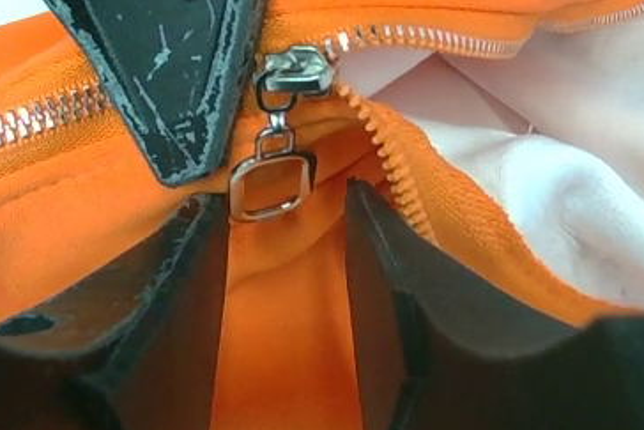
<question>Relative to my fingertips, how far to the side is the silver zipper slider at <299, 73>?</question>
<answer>right: 3 mm</answer>
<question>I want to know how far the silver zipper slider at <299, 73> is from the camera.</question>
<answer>about 117 mm</answer>
